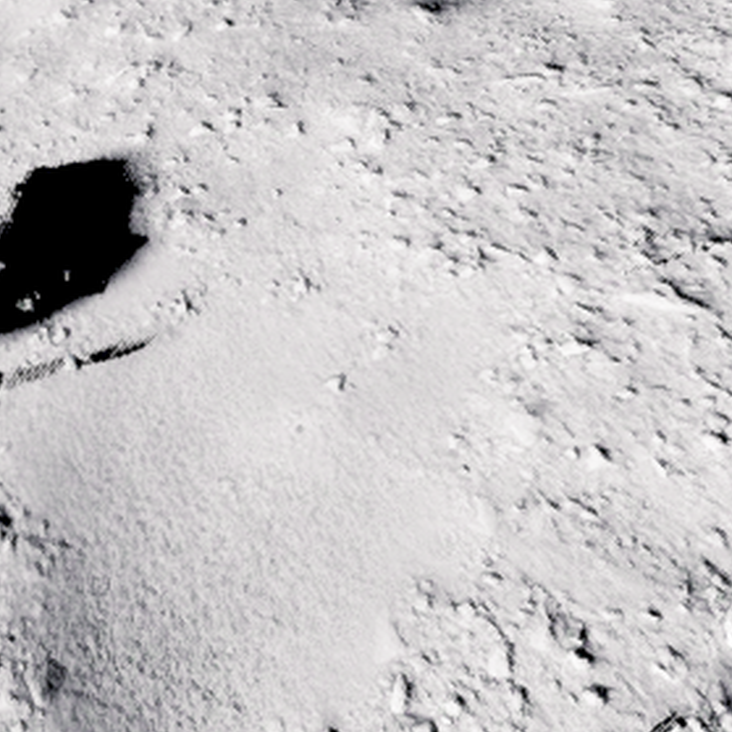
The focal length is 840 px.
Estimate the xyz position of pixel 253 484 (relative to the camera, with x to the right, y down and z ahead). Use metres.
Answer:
(-0.31, 0.29, 2.21)

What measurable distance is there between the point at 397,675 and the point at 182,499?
678 mm

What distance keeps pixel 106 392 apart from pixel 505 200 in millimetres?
1377

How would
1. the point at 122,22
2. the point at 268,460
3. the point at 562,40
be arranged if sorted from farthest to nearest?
1. the point at 122,22
2. the point at 562,40
3. the point at 268,460

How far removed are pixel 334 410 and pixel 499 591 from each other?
62 cm

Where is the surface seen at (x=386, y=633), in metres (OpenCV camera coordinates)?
(0.03, 0.57, 1.97)

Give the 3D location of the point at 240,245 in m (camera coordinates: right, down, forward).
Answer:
(-0.43, -0.41, 2.73)

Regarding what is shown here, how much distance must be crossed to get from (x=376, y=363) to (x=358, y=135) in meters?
1.02

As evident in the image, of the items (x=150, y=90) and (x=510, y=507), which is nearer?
(x=510, y=507)

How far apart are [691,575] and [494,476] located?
0.45 m

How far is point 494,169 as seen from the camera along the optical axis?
2.81m

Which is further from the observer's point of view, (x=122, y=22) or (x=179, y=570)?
(x=122, y=22)

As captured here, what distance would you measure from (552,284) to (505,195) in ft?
1.31

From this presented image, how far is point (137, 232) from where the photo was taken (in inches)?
111

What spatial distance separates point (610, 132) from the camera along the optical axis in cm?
285

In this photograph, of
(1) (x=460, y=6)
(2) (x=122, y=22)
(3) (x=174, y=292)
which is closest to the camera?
(3) (x=174, y=292)

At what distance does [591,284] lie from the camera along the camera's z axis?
2.49 meters

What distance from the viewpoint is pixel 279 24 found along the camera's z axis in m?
3.51

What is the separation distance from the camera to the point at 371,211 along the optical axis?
9.07 ft

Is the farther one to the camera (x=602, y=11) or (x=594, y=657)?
(x=602, y=11)

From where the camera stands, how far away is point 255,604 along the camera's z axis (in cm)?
203

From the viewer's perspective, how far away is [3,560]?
214 cm

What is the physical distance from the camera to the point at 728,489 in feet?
6.89
